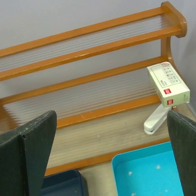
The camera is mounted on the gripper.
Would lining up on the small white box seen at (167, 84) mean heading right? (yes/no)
yes
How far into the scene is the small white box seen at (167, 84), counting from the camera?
39.1 cm
